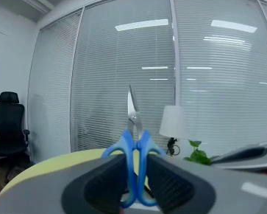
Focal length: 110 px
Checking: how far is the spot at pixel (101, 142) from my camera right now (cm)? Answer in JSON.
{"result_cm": 102.9}
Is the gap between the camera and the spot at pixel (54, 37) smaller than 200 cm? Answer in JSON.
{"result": true}
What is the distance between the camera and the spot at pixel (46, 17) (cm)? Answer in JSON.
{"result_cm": 130.4}
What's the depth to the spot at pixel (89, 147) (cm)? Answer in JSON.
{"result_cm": 106.8}
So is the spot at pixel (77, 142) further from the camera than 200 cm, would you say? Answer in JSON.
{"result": false}
